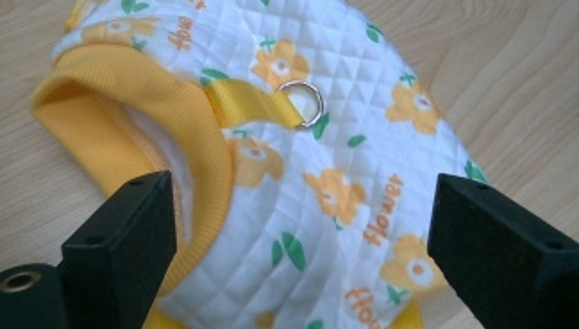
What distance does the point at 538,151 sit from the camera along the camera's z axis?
8.32 inches

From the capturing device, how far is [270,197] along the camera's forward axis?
131mm

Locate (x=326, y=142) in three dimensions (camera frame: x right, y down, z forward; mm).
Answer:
(16, -10, 179)

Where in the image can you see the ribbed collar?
(154, 129)

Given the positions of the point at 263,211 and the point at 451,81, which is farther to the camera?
the point at 451,81

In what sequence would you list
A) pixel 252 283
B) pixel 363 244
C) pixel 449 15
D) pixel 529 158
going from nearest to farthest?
pixel 252 283, pixel 363 244, pixel 529 158, pixel 449 15

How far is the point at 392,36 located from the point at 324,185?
119mm

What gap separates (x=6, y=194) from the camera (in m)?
0.156

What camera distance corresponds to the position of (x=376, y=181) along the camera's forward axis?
0.160 m

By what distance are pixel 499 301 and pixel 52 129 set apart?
164 mm

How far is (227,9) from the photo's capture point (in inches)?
7.58

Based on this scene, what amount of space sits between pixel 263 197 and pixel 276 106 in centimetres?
6.2

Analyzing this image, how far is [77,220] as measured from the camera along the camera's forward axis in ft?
0.511

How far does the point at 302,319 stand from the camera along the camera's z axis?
12.6cm

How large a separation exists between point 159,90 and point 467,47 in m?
0.188

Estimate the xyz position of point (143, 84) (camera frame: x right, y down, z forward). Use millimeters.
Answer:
(-57, -31, 147)

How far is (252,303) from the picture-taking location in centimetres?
11.8

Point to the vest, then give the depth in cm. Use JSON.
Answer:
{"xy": [308, 185], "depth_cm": 15.7}

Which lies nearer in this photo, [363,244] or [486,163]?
[363,244]

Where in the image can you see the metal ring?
[301,101]
